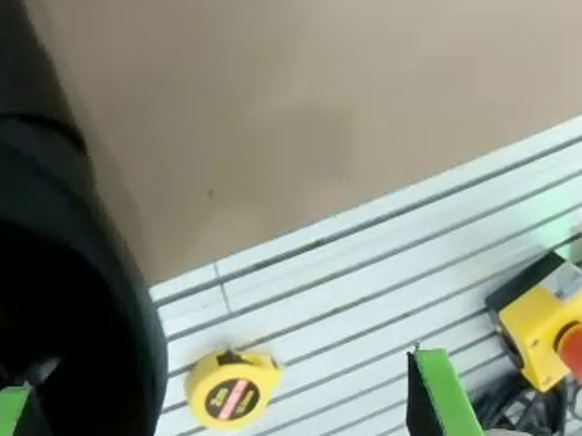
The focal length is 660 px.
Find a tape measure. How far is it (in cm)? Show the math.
Position in the image: (231, 385)
Endpoints: (185, 389), (271, 389)
Size in the image = 271 - 185 = 86 px
Real size ≈ 6.0 cm
Depth = focal length × real size / size in the image = 660 × 6.0 / 86 = 46.0 cm
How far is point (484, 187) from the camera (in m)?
0.452
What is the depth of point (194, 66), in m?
0.225
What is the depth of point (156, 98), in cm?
22.6
